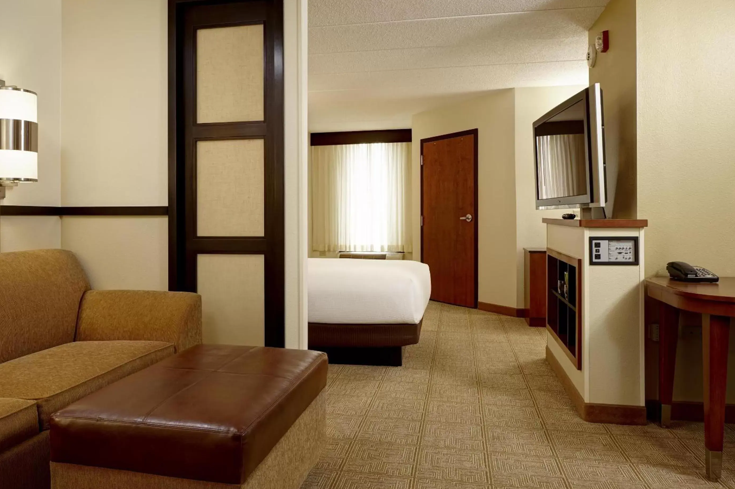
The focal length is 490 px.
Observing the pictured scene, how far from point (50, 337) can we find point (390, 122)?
18.5 ft

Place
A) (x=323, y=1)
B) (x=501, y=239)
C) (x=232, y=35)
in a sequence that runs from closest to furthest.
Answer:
(x=232, y=35)
(x=323, y=1)
(x=501, y=239)

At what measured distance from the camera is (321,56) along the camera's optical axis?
4.23 metres

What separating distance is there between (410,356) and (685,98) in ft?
7.82

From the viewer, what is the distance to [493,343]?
4148 mm

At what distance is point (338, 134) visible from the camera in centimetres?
775

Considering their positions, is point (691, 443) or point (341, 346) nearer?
point (691, 443)

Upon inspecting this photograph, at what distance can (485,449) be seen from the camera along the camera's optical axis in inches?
86.1

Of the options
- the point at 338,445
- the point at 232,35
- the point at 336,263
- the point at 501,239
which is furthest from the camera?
the point at 501,239

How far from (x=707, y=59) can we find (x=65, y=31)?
11.5 ft

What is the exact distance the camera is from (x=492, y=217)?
556 centimetres

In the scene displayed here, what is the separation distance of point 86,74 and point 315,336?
213cm

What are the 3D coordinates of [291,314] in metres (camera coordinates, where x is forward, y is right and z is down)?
(2.60, -0.40, 0.37)

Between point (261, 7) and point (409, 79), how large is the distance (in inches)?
104

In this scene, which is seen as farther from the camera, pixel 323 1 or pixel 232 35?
pixel 323 1

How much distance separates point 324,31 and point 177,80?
1408 mm

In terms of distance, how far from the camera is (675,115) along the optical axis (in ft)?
8.34

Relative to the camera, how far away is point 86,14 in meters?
2.80

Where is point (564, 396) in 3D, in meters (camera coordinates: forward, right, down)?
(2.87, 1.15, 0.89)

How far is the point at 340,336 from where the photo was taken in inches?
132

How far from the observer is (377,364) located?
3510mm

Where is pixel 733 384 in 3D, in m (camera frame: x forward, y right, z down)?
(2.49, 1.85, 0.71)

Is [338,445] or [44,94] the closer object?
[338,445]
